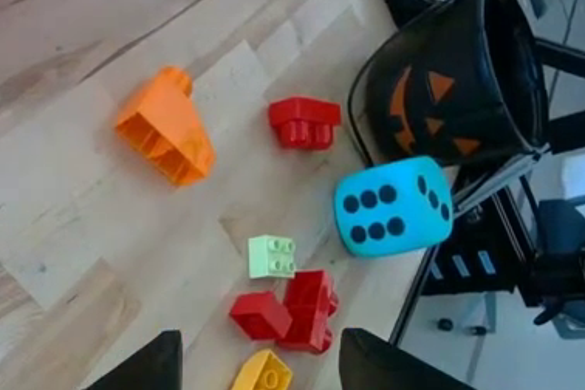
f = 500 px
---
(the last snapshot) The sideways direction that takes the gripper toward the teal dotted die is right.
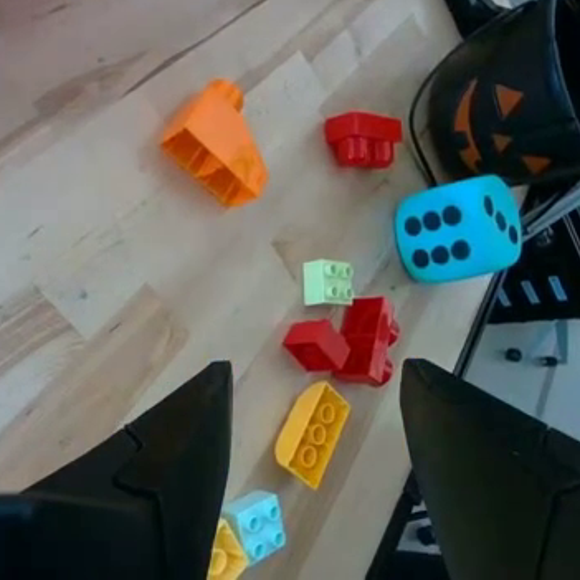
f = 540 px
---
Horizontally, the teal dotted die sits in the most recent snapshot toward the right.
